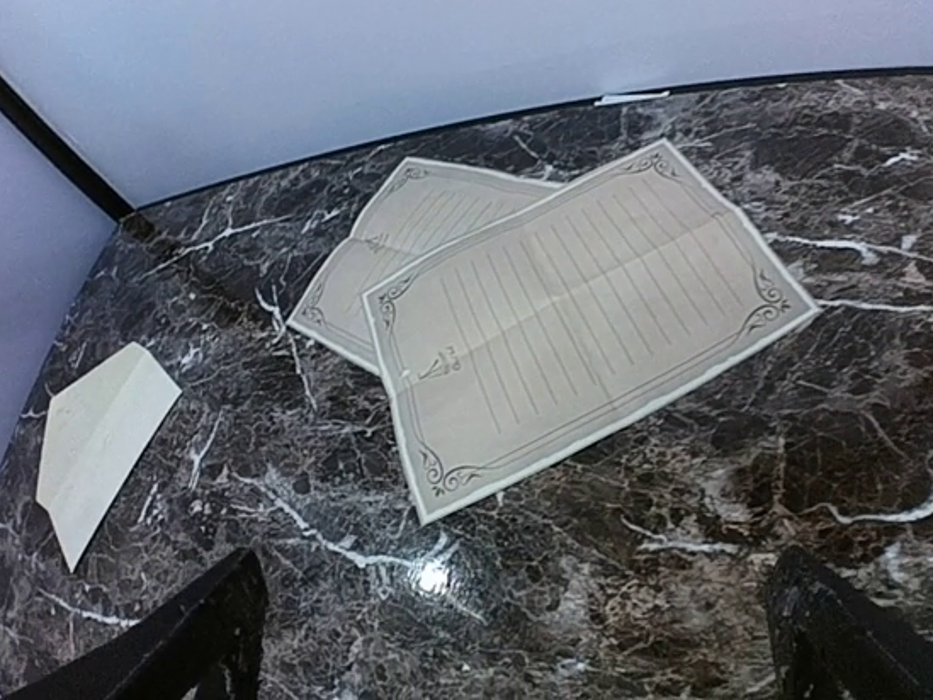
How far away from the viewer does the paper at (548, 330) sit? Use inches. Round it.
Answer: approximately 14 inches
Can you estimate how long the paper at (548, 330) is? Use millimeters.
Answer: approximately 255 millimeters
